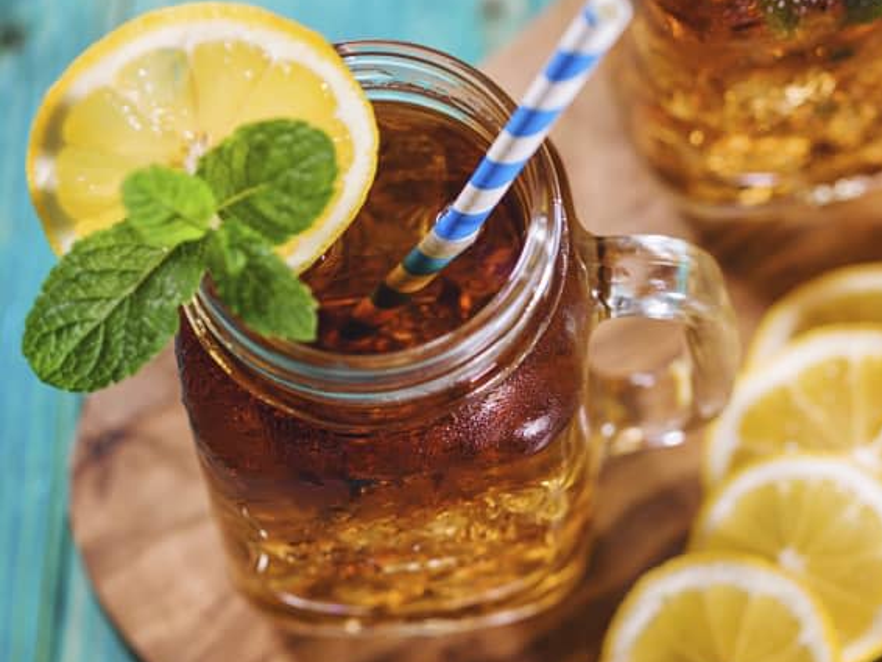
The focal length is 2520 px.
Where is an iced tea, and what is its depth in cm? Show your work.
Position in the image: (443, 387)
Edge pixels: (284, 620), (569, 195)
Size in the image = √((569 - 284)² + (620 - 195)²) = 512 px
Actual size ≈ 10.4 cm
Depth = focal length · actual size / size in the image = 2520 · 10.4 / 512 = 51.2 cm
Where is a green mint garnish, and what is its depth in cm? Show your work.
Position in the image: (178, 254)
Edge pixels: (31, 363), (331, 154)
Size in the image = √((331 - 31)² + (363 - 154)²) = 366 px
Actual size ≈ 6.9 cm
Depth = focal length · actual size / size in the image = 2520 · 6.9 / 366 = 47.5 cm
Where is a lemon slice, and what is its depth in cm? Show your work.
Position in the image: (192, 112)
Edge pixels: (30, 137), (360, 88)
Size in the image = √((360 - 30)² + (137 - 88)²) = 334 px
Actual size ≈ 6.4 cm
Depth = focal length · actual size / size in the image = 2520 · 6.4 / 334 = 48.3 cm
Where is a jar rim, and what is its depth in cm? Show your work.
Position in the image: (466, 335)
Edge pixels: (338, 401), (507, 95)
Size in the image = √((507 - 338)² + (401 - 95)²) = 350 px
Actual size ≈ 6.7 cm
Depth = focal length · actual size / size in the image = 2520 · 6.7 / 350 = 48.2 cm
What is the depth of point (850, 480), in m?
0.582
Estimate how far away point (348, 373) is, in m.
0.475
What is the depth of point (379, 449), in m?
0.496
